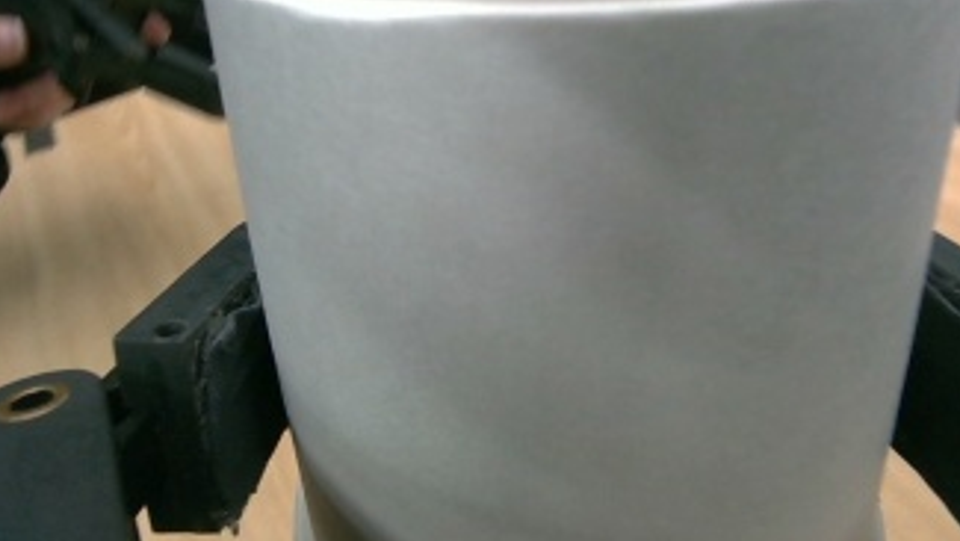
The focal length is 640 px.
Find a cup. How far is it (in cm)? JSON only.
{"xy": [601, 211], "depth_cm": 4.5}
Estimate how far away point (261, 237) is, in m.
0.06
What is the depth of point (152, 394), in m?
0.06
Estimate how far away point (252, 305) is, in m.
0.07
